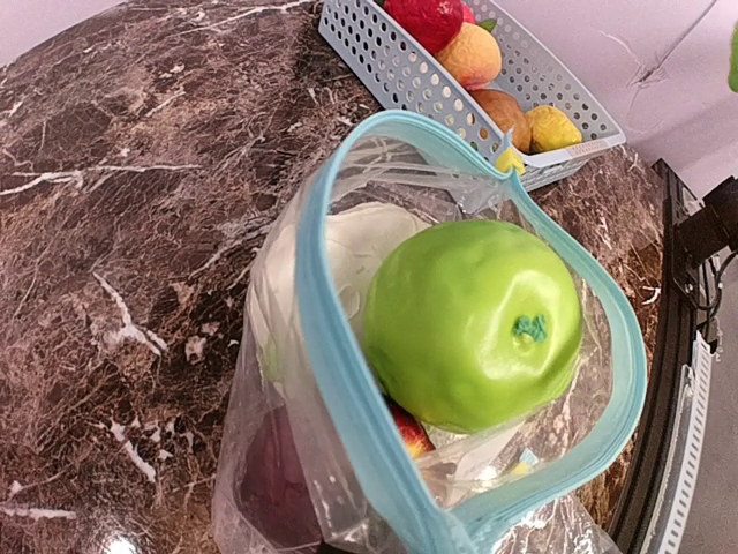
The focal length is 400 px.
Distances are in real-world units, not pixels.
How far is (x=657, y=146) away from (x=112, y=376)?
809 mm

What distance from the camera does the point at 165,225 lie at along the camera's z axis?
0.775 feet

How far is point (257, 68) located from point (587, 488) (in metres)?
0.46

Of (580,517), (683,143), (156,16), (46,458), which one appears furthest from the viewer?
(683,143)

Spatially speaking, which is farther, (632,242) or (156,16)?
(632,242)

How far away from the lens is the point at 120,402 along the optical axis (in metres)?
0.18

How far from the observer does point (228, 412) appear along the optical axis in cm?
20.1

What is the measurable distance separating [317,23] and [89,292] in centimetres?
37.0

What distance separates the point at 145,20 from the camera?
32.1 cm

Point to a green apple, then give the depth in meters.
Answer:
[474,323], 0.105 meters

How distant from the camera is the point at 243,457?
0.19 m

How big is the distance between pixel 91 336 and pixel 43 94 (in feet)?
0.79

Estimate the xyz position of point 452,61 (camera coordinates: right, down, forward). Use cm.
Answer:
(9.0, -20.9, 33.6)

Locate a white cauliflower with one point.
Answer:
(346, 249)

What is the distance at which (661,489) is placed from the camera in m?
0.26

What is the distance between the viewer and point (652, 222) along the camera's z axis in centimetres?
42.7

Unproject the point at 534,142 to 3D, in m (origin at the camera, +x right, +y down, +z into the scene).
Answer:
(0.160, -0.125, 0.324)

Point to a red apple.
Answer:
(404, 427)

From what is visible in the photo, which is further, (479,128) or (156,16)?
(156,16)

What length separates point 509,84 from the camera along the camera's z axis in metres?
0.41
